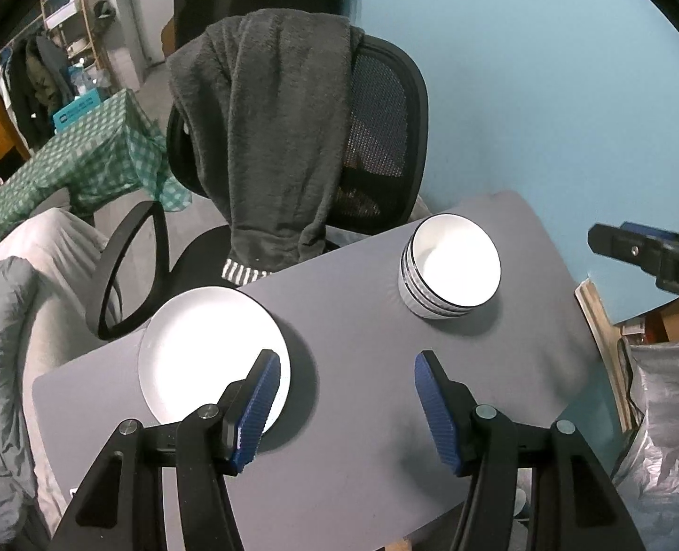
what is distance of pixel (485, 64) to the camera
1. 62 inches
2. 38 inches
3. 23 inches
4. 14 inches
4. 14 inches
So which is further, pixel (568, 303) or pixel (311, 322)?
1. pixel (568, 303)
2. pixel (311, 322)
1. pixel (568, 303)
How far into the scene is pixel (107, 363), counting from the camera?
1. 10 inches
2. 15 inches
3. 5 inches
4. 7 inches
1. 10 inches
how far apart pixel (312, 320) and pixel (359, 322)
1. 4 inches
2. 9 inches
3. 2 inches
3. 2 inches
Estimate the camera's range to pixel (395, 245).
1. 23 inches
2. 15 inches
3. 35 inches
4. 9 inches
2. 15 inches
